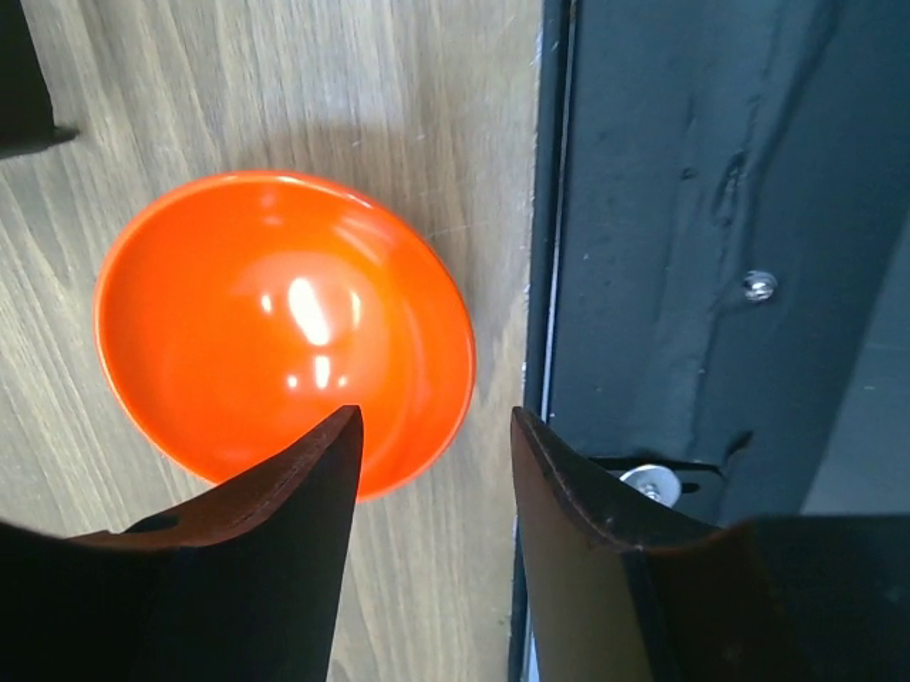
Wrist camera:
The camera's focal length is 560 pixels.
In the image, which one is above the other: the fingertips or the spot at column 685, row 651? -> The fingertips
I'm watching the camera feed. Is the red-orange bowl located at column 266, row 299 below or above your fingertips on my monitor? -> Above
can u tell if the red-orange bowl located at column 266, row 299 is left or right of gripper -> Left
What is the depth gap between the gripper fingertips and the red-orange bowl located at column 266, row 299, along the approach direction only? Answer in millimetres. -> Roughly 53 mm
